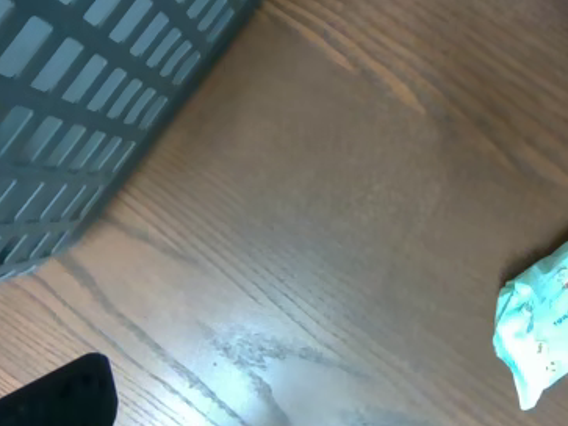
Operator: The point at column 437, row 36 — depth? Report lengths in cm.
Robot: 36.2 centimetres
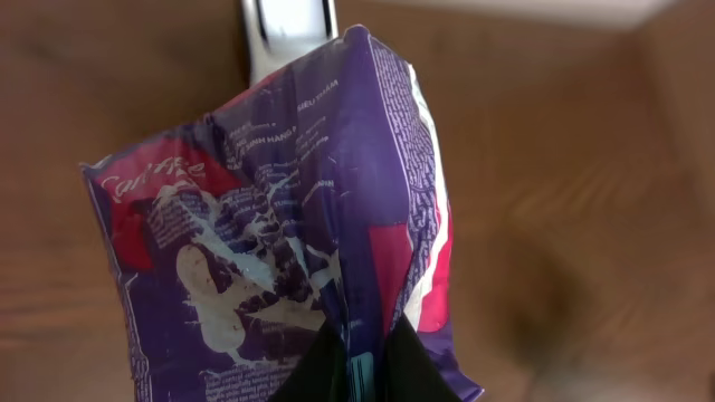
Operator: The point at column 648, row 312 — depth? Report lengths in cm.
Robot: 54.3 centimetres
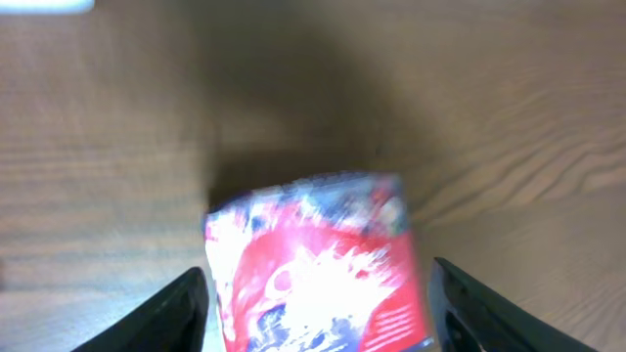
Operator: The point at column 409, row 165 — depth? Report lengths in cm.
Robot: 27.4 centimetres
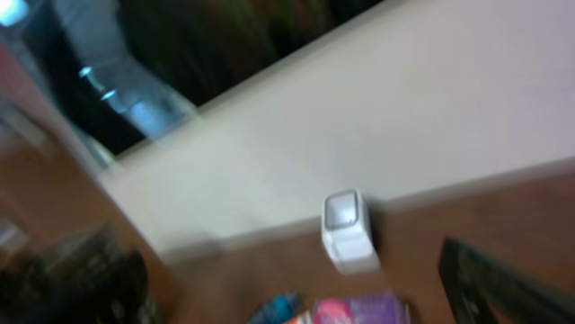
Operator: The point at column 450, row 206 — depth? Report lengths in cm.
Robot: 53.1 centimetres
